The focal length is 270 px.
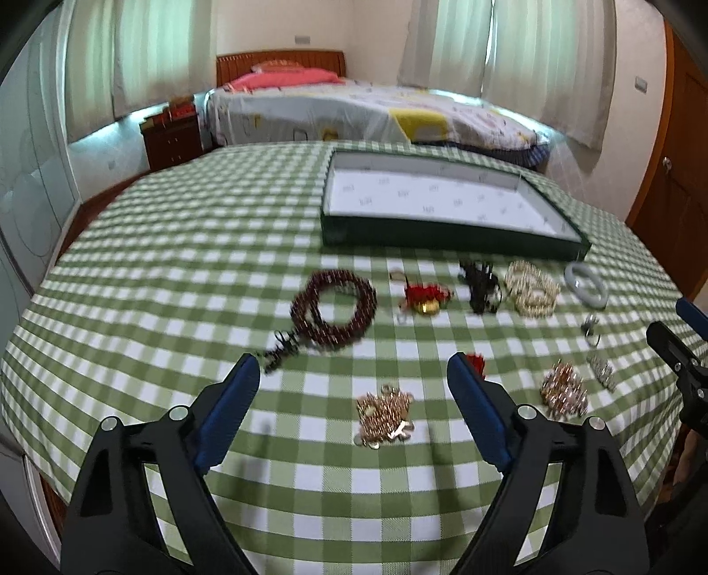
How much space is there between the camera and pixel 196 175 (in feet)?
1.312

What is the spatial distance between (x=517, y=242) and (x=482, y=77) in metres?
1.949

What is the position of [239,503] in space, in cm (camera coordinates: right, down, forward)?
(-6.0, 11.3, 9.8)

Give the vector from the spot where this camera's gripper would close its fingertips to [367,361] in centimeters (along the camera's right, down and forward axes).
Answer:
(0.9, 1.4, 4.0)

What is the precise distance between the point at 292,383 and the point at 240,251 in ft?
0.480

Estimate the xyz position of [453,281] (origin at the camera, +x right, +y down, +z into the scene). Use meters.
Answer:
(0.087, -0.004, 0.230)

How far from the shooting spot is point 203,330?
0.582 ft

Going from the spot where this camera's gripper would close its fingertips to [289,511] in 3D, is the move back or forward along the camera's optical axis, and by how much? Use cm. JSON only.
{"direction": "back", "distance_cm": 3.2}

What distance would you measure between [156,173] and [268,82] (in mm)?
1740

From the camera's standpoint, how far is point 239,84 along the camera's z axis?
60.93 inches

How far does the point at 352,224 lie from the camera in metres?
0.235

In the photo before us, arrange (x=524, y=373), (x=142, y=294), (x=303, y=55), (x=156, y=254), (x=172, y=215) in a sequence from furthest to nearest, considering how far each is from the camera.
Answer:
1. (x=303, y=55)
2. (x=172, y=215)
3. (x=156, y=254)
4. (x=142, y=294)
5. (x=524, y=373)

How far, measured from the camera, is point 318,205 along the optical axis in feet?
1.031

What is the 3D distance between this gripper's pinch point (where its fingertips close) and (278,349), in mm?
61

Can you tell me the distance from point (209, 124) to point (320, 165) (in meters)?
1.998

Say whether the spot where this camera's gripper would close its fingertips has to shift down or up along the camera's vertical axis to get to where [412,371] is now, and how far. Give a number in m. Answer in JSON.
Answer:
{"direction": "down", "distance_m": 0.020}

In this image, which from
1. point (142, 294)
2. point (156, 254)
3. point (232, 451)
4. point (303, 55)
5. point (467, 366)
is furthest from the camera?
point (303, 55)

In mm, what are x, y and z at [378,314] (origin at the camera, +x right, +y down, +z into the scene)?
(17, 21, 200)

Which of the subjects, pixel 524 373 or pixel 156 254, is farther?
pixel 156 254

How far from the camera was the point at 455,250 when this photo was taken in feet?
0.845

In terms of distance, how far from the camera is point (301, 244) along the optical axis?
25.5 centimetres

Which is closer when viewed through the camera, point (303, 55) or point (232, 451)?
point (232, 451)

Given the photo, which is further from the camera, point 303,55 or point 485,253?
point 303,55

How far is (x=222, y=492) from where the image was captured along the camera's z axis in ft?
0.331

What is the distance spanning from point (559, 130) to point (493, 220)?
1.630 metres

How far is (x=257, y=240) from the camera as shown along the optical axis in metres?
0.258

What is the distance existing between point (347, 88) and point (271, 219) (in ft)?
4.814
